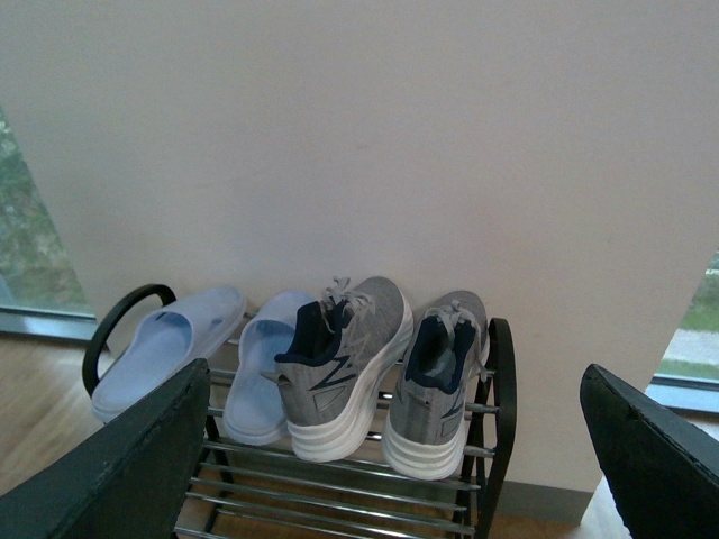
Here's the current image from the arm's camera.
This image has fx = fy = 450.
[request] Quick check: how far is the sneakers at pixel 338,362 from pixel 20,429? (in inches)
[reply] about 46.5 inches
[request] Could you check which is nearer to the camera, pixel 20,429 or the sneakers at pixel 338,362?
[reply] the sneakers at pixel 338,362
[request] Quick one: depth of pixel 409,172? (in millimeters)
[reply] about 558 millimeters
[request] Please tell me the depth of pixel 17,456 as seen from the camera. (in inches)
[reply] about 43.4 inches
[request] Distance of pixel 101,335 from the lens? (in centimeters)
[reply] about 62.2 centimeters
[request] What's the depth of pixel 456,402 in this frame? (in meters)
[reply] about 0.444 meters
